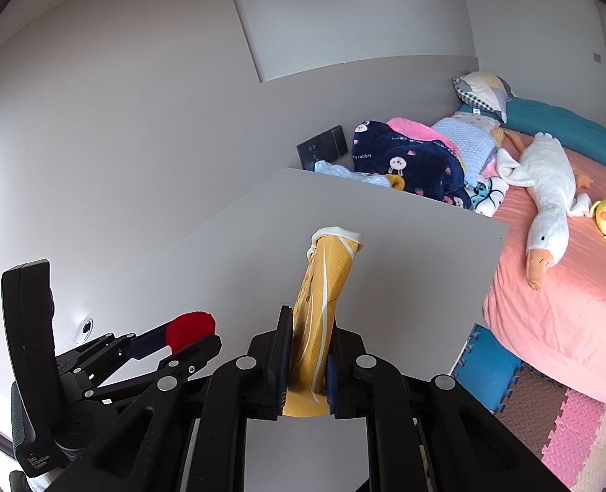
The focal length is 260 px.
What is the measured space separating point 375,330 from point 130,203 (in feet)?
1.467

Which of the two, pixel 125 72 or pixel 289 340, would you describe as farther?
pixel 125 72

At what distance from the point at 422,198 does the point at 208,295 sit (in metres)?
0.356

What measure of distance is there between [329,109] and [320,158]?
0.142 meters

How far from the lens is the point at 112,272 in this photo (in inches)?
15.69

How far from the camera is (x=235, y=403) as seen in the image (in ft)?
0.188

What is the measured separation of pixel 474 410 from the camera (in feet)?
0.159

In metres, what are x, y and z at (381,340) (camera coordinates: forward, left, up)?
(0.227, -0.075, -0.090)

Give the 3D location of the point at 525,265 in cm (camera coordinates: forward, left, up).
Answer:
(51.3, -61.5, -5.1)

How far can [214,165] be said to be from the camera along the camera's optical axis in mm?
483

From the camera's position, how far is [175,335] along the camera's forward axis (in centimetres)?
17.7

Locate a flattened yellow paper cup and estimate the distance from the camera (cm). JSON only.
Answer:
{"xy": [324, 294], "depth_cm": 9.2}

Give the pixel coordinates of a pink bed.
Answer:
(558, 302)

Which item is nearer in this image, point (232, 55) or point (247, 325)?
point (247, 325)

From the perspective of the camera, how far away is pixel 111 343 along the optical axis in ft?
0.506

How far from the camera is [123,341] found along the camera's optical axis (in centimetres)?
16.0

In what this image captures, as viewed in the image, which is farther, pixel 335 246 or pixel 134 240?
pixel 134 240

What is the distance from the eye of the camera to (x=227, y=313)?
0.992 ft

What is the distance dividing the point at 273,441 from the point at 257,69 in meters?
0.625
